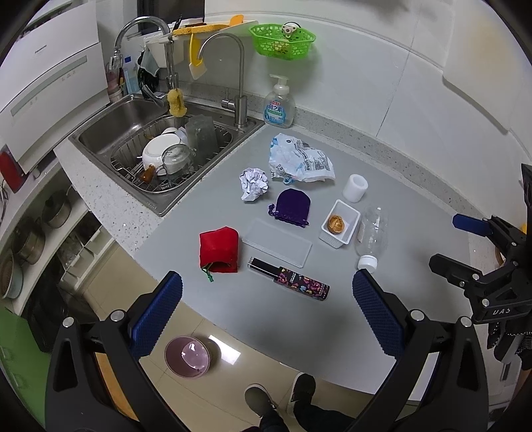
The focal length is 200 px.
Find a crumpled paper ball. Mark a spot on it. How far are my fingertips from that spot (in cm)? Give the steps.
Where the fingertips would meet: at (266, 268), depth ≈ 13.1 cm
Crumpled paper ball: at (253, 183), depth ≈ 34.6 cm
Ahead = object depth − fingertip depth = 34.6 − 13.1 = 21.5 cm
Right of the fingertips ≈ -2.1 cm
Down from the fingertips ≈ -8.9 cm
Straight-line distance = √(ahead² + right² + down²) = √(21.5² + (-2.1)² + (-8.9)²) = 23.4 cm
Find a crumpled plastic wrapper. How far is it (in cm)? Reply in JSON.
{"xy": [299, 163], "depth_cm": 38.8}
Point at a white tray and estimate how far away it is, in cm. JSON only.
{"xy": [348, 212], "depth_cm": 35.9}
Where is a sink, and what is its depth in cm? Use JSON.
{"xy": [117, 128], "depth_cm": 70.6}
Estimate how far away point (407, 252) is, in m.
0.344
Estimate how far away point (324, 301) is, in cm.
28.4
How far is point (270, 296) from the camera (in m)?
0.284
